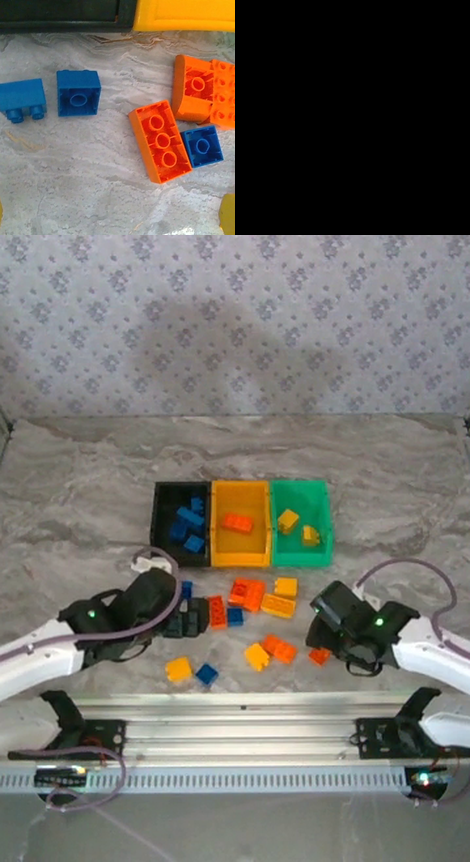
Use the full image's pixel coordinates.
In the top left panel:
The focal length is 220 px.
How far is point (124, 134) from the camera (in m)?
0.20
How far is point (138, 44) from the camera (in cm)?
21.5
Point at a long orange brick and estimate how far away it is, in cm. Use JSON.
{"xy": [160, 141], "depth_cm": 18.6}
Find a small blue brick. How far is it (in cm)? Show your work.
Position in the image: (203, 147)
Edges: (197, 128), (207, 164)
Span in pixels = sqrt((207 - 197)^2 + (164 - 128)^2) = 37 px
Actual span: about 3.1 cm
Distance from the camera = focal length * actual span / span in pixels = 220 * 3.1 / 37 = 18.4 cm
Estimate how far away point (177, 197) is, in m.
0.20
